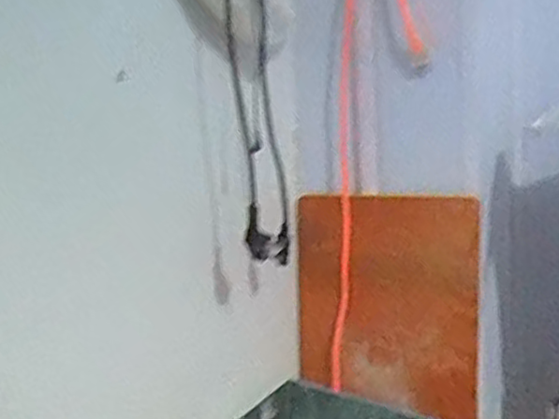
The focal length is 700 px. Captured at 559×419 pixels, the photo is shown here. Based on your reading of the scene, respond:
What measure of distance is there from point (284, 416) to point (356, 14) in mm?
643

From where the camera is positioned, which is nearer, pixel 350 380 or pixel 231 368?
pixel 231 368

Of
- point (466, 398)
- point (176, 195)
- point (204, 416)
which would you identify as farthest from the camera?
point (466, 398)

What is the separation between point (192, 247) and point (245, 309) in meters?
0.19

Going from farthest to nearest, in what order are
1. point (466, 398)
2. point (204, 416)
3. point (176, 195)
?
point (466, 398)
point (204, 416)
point (176, 195)

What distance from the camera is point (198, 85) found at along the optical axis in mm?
883

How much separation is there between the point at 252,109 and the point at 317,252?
0.42 meters

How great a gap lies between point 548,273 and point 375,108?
57.7 cm

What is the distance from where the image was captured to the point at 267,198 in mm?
905

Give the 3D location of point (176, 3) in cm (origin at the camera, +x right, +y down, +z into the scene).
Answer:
(-11.8, -23.7, 80.5)

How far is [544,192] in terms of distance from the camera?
1.44 meters

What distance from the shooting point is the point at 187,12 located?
80.8cm

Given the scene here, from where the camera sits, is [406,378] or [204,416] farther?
[406,378]

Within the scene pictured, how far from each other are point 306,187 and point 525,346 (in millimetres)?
592

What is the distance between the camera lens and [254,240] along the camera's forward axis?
870mm

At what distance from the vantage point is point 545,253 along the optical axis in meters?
1.43

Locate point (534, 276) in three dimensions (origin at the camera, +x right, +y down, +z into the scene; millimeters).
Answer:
(523, 138, 1425)

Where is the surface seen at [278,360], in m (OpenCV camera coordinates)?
(-0.002, 0.252, 1.152)

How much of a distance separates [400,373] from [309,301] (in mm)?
202

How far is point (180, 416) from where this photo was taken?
2.920 feet

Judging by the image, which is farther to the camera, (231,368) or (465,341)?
(465,341)

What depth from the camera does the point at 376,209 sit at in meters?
1.17

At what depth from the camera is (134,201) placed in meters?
0.74
